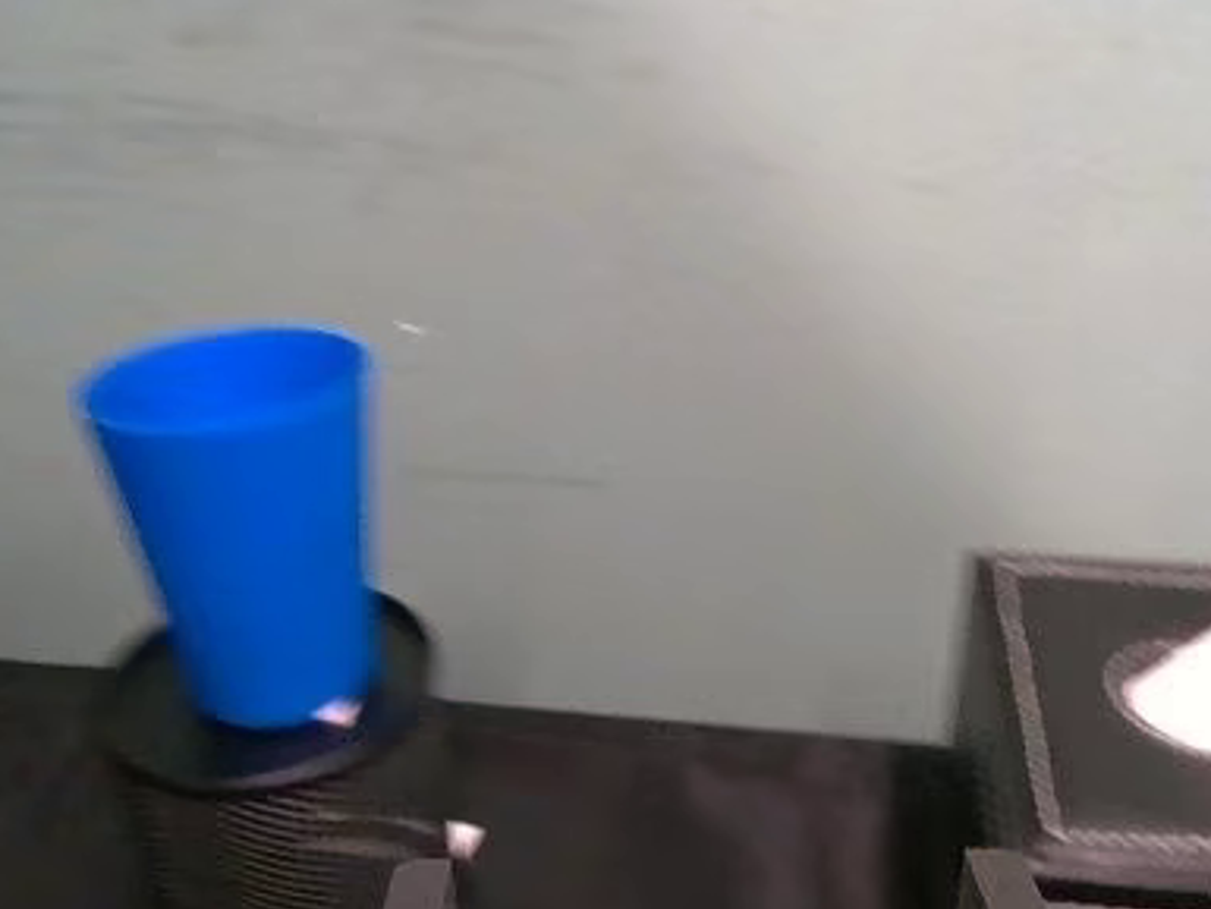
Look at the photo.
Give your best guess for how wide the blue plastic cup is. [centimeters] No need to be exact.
5
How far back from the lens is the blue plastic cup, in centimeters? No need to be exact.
25
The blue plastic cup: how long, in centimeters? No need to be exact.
9
